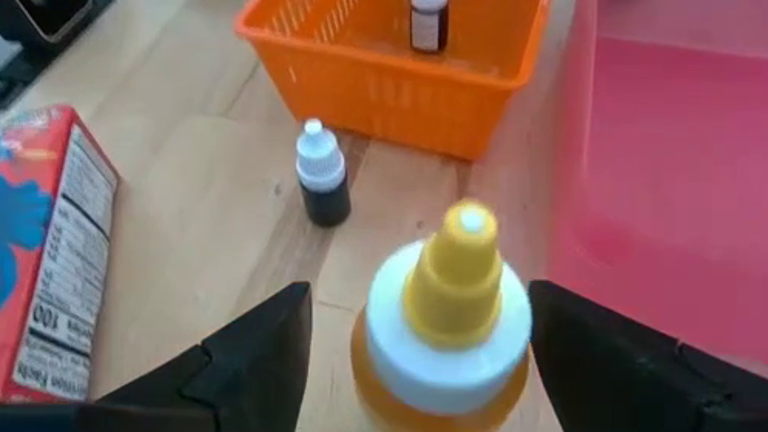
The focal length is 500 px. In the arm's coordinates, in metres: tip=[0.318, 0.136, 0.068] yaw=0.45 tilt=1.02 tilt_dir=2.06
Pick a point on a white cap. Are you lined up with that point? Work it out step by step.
White cap: at (321, 167)
Spot straight below the gripper: (418, 300)
Gap right in the picture ~ -0.029 m
Gap up in the picture ~ 0.069 m
Picture right, in the arm's axes = (cos(yaw), sin(yaw)) = (cos(0.45), sin(0.45)) = (0.900, 0.435)
Picture up, in the arm's axes = (-sin(yaw), cos(yaw)) = (-0.435, 0.900)
Move = gap right * picture right + gap up * picture up = -0.029 * (0.900, 0.435) + 0.069 * (-0.435, 0.900) = (-0.056, 0.049) m
Goal = tip + move = (0.318, 0.136) + (-0.056, 0.049) = (0.262, 0.185) m
Distance to move = sqrt((-0.056)**2 + 0.049**2) = 0.074 m
Lined up (within 0.02 m)? 0.074 >= 0.02, so no
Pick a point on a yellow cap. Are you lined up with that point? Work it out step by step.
Yellow cap: at (451, 298)
Spot straight below the gripper: (418, 300)
Gap right in the picture ~ 0.004 m
Gap up in the picture ~ -0.015 m
Picture right, in the arm's axes = (cos(yaw), sin(yaw)) = (cos(0.45), sin(0.45)) = (0.900, 0.435)
Picture up, in the arm's axes = (-sin(yaw), cos(yaw)) = (-0.435, 0.900)
Move = gap right * picture right + gap up * picture up = 0.004 * (0.900, 0.435) + (-0.015) * (-0.435, 0.900) = (0.010, -0.012) m
Goal = tip + move = (0.318, 0.136) + (0.010, -0.012) = (0.328, 0.124) m
Distance to move = sqrt(0.010**2 + (-0.012)**2) = 0.016 m
Lined up (within 0.02 m)? 0.016 < 0.02, so yes
